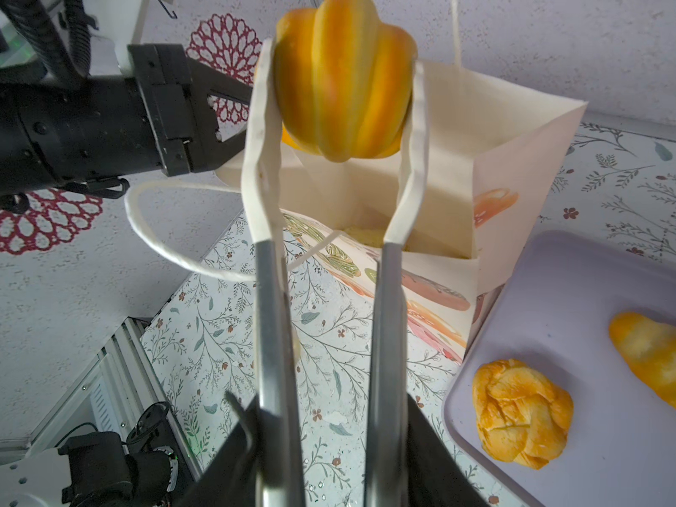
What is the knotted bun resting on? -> The pale purple tray.
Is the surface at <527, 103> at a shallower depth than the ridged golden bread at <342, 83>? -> no
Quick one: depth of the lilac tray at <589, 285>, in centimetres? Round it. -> roughly 33 centimetres
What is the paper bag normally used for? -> It is normally used for carrying goods such as food or shopping.
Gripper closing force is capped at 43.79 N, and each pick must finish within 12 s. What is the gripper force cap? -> 43.79 N
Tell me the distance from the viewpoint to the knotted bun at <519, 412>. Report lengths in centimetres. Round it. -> roughly 27 centimetres
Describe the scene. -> A gripper holds a ridged, golden bread-like item above an open paper bag. Two more golden bread pieces are on a pale purple tray, on a surface with a floral pattern. Black robotic equipment is visible on the left.
